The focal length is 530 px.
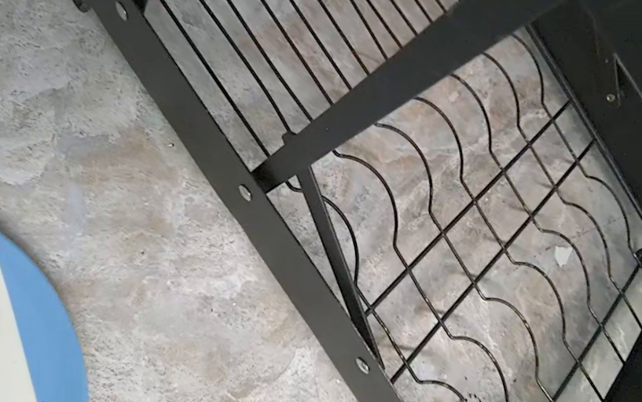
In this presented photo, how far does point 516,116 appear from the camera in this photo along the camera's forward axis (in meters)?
0.38

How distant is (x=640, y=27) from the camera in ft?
0.30

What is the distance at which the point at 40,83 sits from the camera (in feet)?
0.90

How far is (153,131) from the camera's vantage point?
29.2 centimetres

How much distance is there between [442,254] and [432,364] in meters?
0.06

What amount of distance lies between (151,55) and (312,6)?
127 millimetres

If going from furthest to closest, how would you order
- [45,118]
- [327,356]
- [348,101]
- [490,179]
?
[490,179] → [327,356] → [45,118] → [348,101]

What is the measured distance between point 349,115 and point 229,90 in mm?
161

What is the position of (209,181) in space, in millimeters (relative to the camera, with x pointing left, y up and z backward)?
(61, 11, -298)

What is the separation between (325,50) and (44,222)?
182 mm

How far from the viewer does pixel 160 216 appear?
28.6 centimetres

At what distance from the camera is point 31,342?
0.25m

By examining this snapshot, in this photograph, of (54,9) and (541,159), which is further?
(541,159)

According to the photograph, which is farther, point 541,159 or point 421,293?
point 541,159

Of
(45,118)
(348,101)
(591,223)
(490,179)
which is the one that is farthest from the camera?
(591,223)

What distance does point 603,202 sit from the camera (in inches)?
16.03

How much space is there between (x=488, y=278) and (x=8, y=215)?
10.91 inches

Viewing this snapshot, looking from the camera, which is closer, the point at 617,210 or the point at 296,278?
the point at 296,278

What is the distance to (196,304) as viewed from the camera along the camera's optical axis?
11.22 inches

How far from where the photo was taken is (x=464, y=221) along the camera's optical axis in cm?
34.8

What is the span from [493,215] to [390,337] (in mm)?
115

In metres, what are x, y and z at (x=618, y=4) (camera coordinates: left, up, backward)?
(-0.055, 0.034, -0.093)

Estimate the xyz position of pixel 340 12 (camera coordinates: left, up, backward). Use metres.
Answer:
(-0.014, 0.116, -0.344)
